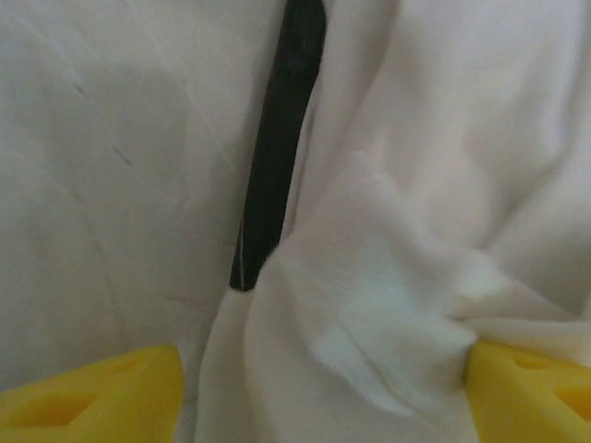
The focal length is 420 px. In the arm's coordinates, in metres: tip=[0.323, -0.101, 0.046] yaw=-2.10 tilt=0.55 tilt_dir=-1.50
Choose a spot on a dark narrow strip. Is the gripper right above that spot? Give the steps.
Dark narrow strip: pixel (278, 142)
Going straight down, the gripper lands at: (323, 366)
Gap right in the image: about -0.003 m
Gap up in the image: about 0.049 m
Image right, in the arm's axes = (cos(yaw), sin(yaw)) = (cos(-2.10), sin(-2.10)) = (-0.505, -0.863)
Image up, in the arm's axes = (-sin(yaw), cos(yaw)) = (0.863, -0.505)
Move = gap right * image right + gap up * image up = -0.003 * (-0.505, -0.863) + 0.049 * (0.863, -0.505) = (0.044, -0.022) m
Goal = tip + move = (0.323, -0.101) + (0.044, -0.022) = (0.367, -0.123) m
Distance to move = sqrt(0.044^2 + (-0.022)^2) = 0.049 m
Lined up (within 0.02 m)? 0.049 >= 0.02, so no
